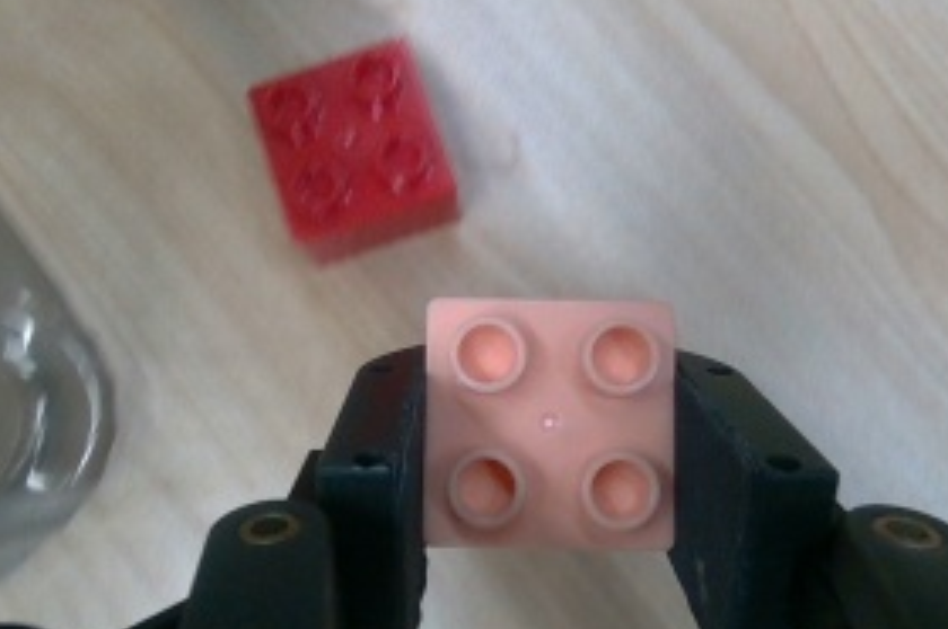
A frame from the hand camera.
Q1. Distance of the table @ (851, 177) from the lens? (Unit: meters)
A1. Approx. 0.149 meters.

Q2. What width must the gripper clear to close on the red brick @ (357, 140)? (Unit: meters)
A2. Approx. 0.031 meters.

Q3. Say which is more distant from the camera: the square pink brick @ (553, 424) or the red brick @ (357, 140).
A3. The red brick.

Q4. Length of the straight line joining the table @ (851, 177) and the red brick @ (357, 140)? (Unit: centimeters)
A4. Approx. 10.0 centimeters.

